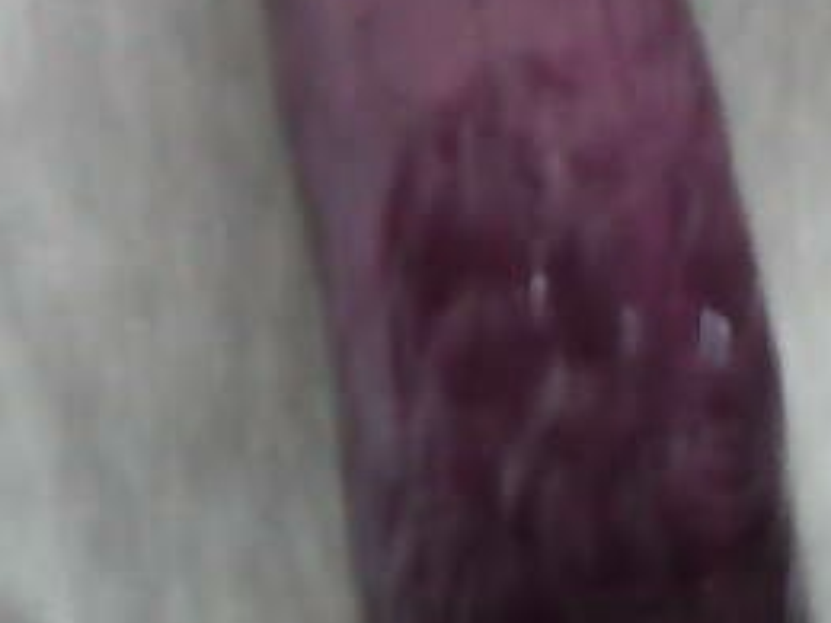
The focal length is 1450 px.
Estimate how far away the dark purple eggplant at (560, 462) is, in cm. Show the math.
Actual span ~ 3.8 cm
Edge pixels: (345, 493), (782, 431)
Span in the image = sqrt((782 - 345)**2 + (493 - 431)**2) = 441 px
Depth = focal length * actual span / span in the image = 1450 * 3.8 / 441 = 12.5 cm
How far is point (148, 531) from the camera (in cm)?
14.9
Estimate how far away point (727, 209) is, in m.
0.121
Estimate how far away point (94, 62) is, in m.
0.144
